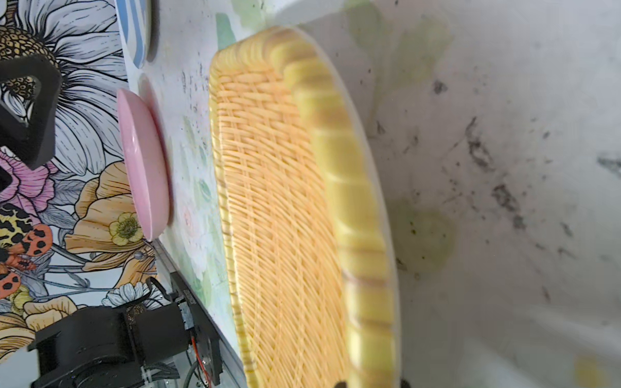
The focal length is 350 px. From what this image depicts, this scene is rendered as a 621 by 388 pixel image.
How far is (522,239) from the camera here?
84 millimetres

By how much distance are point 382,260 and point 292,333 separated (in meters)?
0.128

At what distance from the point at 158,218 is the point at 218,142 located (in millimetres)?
286

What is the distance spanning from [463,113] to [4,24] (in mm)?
726

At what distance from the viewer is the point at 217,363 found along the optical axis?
42.4 centimetres

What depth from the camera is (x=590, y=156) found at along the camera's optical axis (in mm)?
68

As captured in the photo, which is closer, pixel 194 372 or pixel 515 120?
pixel 515 120

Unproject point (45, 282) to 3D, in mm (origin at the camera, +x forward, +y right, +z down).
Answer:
(685, -444, 142)

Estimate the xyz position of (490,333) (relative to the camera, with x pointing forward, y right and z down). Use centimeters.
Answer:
(9.9, 5.6, 4.1)

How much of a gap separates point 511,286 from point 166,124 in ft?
1.408

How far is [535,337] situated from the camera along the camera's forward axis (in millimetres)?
86

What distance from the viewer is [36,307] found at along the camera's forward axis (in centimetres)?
68.6

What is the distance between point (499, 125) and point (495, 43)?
2.0 centimetres

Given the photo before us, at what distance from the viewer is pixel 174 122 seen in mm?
411

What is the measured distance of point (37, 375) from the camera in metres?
0.402

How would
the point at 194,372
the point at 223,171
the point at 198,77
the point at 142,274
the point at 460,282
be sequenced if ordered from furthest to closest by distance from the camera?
the point at 142,274
the point at 194,372
the point at 198,77
the point at 223,171
the point at 460,282

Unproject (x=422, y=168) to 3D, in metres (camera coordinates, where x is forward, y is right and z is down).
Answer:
(0.112, 0.038, -0.008)

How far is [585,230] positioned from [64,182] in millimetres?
762

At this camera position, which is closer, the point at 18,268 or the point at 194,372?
the point at 194,372

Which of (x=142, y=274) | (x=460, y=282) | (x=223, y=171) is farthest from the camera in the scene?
(x=142, y=274)

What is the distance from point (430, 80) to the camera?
10.3cm

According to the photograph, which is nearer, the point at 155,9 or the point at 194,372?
the point at 155,9

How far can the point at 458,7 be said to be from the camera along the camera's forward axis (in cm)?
9.1
